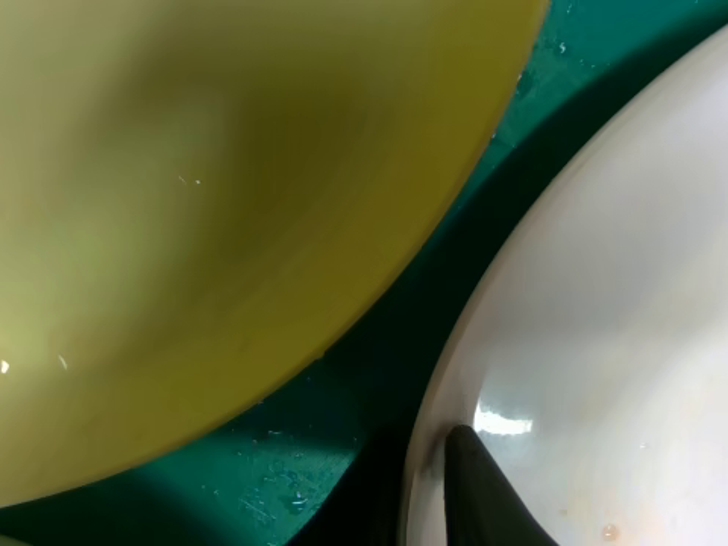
The distance from the camera to the pale yellow-green plate at [207, 152] is 7.9 cm.
In the gripper's frame, the pale yellow-green plate at [207, 152]'s up/down displacement from the approach line is 5.5 cm up.
To grasp the pale yellow-green plate at [207, 152], the jaws have to slide left.
